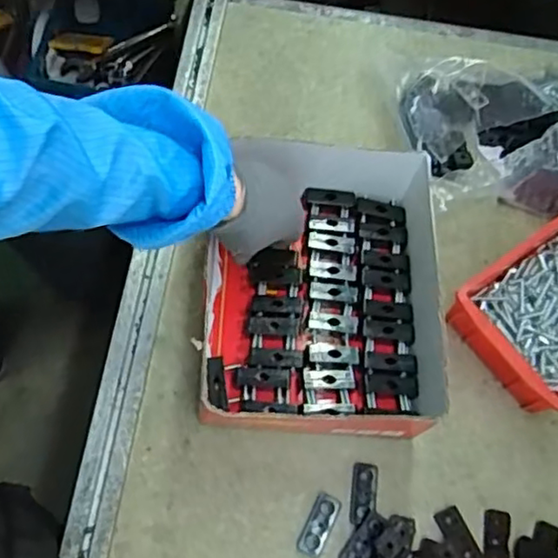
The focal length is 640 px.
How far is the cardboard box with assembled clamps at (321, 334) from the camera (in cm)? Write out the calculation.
Endpoints: (319, 143), (319, 433)
Physical span ≈ 26.3 cm
Span in the image = 433 - 143 = 290 px
Distance from the camera = focal length * physical span / span in the image = 640 * 26.3 / 290 = 58.0 cm
